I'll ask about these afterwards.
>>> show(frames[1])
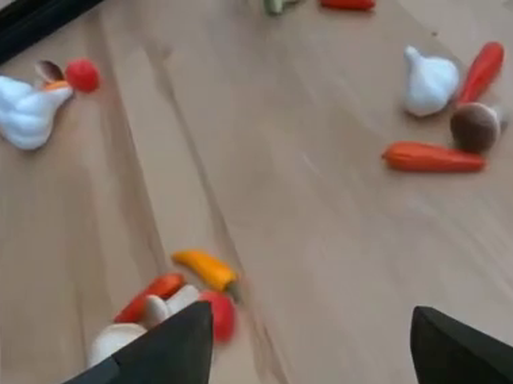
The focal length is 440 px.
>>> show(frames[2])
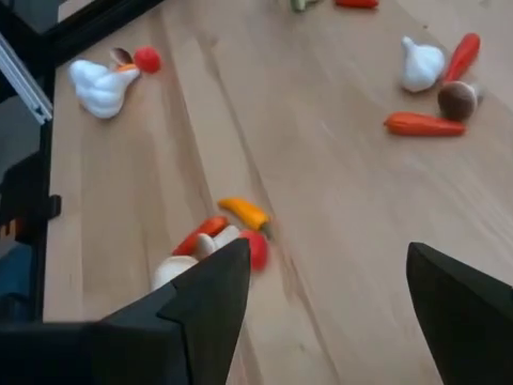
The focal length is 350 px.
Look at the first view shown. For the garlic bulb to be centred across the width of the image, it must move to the left.
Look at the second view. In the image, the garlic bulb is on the right.
